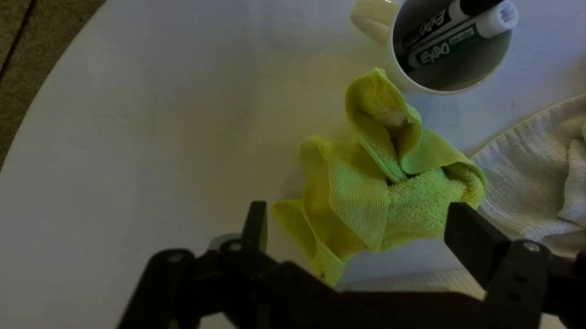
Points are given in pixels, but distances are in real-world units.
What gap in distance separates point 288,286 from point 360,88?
18.0 cm

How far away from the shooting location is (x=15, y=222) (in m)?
0.438

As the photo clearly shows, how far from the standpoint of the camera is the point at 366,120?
26.0cm

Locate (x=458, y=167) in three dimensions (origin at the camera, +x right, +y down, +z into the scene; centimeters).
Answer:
(14.2, 0.0, 29.2)

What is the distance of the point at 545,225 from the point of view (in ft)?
1.069

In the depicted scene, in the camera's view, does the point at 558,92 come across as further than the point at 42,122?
No

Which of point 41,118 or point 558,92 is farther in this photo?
point 41,118

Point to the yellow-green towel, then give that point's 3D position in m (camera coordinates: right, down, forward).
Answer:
(380, 201), at (0.068, 0.028, 0.267)

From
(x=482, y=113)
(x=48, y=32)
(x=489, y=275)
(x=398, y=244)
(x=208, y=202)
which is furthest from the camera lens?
(x=48, y=32)

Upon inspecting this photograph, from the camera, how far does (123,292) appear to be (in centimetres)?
42.8

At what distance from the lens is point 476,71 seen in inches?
9.92

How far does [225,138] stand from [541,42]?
328 mm

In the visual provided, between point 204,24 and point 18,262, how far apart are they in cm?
40.0

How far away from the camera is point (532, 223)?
331 millimetres

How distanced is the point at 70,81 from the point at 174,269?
395 mm

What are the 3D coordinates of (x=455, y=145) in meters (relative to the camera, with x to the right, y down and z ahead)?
(0.164, -0.022, 0.344)

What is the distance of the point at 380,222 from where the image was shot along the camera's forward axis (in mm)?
276

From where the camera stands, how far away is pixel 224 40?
361mm
